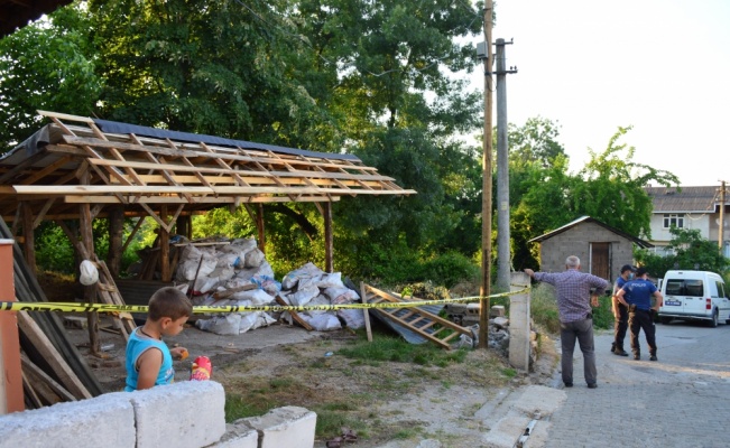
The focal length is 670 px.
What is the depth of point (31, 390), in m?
4.898
